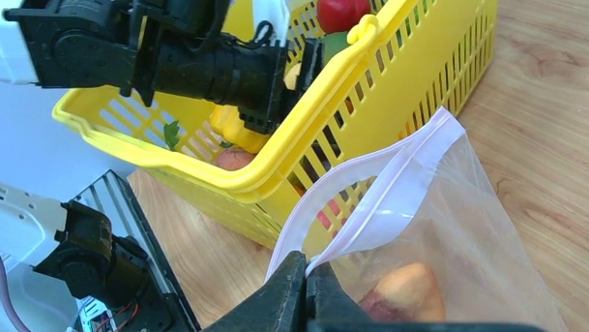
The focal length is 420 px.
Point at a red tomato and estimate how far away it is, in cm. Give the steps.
Location: (344, 4)
Edges: (317, 10), (369, 2)
Apparent size = sqrt((369 - 317)**2 + (10 - 2)**2) = 53 px
Physical size ~ 7.5 cm
Depth = focal length * physical size / apparent size = 420 * 7.5 / 53 = 59.4 cm
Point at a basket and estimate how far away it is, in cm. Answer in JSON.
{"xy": [409, 67], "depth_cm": 36.6}
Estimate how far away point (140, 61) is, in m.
0.33
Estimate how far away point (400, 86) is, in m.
0.37
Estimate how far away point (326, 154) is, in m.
0.30
